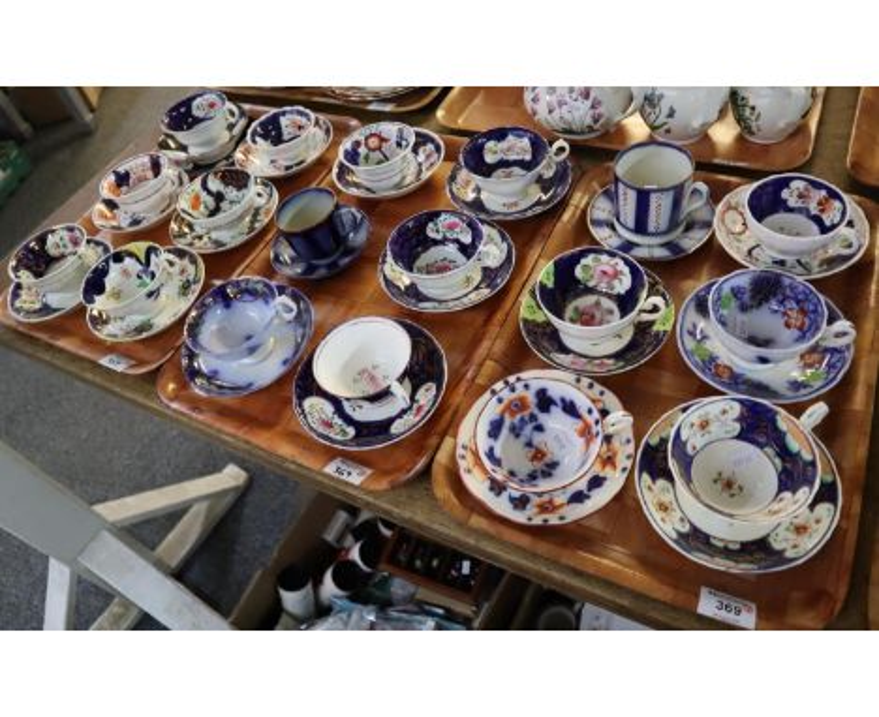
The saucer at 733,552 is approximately 137 millimeters in width.
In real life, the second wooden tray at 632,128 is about 376 millimeters long.
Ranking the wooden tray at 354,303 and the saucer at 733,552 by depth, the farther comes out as the wooden tray.
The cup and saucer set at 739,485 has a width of 147 millimeters.
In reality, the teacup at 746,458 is 110 millimeters wide.
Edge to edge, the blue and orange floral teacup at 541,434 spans 87 millimeters.
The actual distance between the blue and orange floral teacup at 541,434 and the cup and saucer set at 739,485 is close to 152 millimeters.
